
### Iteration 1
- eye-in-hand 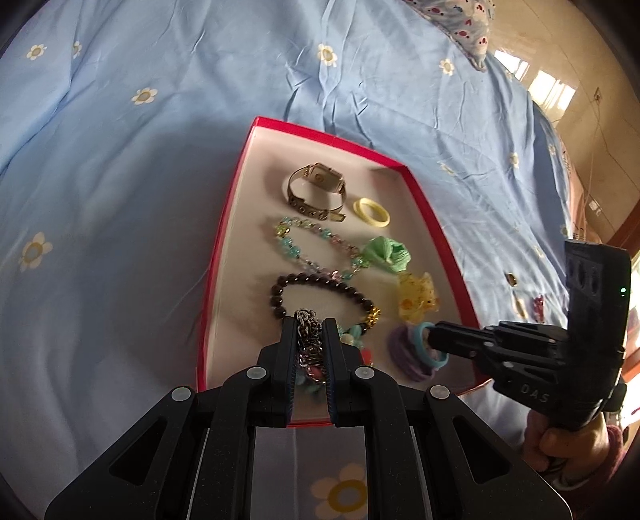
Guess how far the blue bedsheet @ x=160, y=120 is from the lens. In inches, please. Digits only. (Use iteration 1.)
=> 10.0
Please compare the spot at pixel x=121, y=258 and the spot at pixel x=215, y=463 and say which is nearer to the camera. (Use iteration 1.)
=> spot at pixel x=215, y=463

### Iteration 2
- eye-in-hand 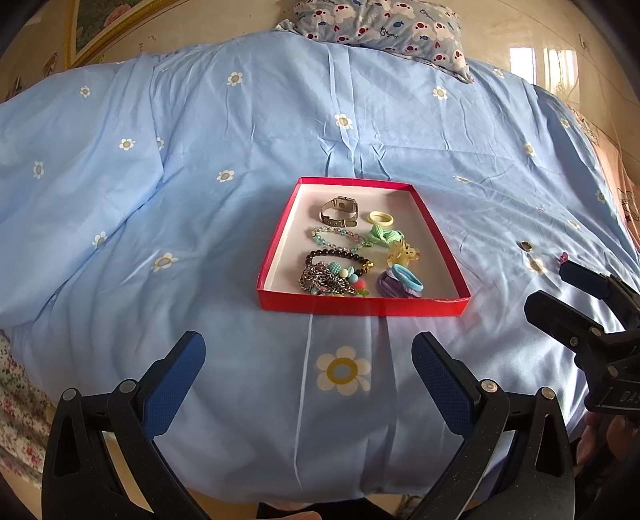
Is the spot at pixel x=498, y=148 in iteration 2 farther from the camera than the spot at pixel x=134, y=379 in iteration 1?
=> Yep.
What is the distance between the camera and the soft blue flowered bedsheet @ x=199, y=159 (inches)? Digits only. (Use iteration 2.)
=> 23.7
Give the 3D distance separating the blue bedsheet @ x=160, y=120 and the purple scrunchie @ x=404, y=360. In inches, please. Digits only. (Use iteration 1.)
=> 15.5
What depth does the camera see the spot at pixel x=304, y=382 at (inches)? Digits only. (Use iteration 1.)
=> 5.1
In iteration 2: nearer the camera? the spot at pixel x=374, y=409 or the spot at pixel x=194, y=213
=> spot at pixel x=374, y=409
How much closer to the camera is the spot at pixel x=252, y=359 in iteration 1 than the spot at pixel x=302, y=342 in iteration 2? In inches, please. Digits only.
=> 3.4
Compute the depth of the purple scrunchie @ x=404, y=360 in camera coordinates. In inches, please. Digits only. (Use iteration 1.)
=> 6.0
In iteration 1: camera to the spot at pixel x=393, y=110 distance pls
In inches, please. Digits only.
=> 16.2
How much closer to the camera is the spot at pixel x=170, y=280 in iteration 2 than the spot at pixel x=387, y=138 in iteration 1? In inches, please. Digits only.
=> 3.0
